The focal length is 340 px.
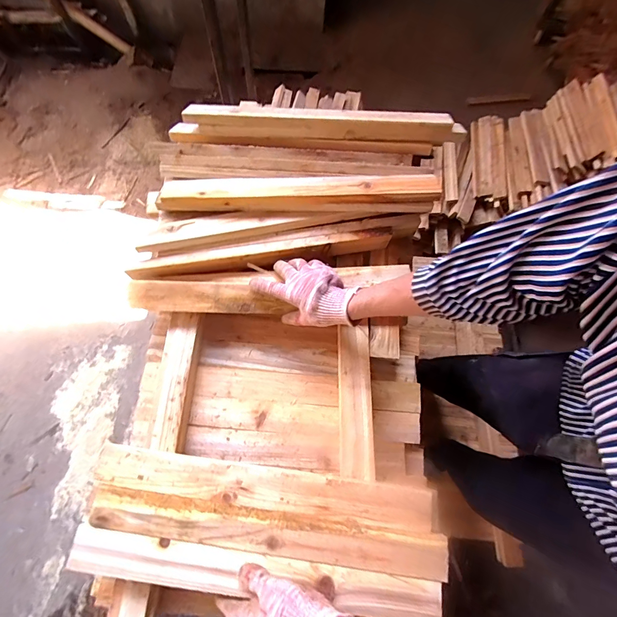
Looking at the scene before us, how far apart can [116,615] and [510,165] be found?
1.921 meters

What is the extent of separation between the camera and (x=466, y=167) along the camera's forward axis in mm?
1602

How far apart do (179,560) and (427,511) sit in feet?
1.142

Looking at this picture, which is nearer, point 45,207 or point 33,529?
point 33,529

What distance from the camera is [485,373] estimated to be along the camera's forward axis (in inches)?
26.92

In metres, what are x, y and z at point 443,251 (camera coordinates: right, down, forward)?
(0.627, -0.265, 1.564)

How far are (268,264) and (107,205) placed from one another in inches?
85.22

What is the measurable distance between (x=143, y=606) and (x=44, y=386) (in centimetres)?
173.7

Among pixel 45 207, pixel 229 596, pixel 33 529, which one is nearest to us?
pixel 229 596

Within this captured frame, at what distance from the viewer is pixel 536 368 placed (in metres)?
0.576

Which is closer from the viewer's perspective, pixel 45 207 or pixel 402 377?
pixel 402 377

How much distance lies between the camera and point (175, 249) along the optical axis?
60.7 centimetres

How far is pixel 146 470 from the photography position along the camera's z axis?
492 millimetres

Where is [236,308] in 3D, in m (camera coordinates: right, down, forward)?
(-0.126, 0.000, 0.590)

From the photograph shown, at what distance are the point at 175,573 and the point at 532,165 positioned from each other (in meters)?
1.781

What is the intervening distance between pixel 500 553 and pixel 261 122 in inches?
52.15

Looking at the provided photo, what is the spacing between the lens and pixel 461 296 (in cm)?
39.2

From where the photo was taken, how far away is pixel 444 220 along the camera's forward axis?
1557 millimetres

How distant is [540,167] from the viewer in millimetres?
1407

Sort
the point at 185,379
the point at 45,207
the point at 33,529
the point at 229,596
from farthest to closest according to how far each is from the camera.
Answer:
1. the point at 45,207
2. the point at 33,529
3. the point at 185,379
4. the point at 229,596

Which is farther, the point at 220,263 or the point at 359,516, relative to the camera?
the point at 220,263

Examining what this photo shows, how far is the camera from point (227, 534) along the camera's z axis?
0.464 m

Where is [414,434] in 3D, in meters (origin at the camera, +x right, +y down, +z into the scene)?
(0.183, 0.218, 0.579)
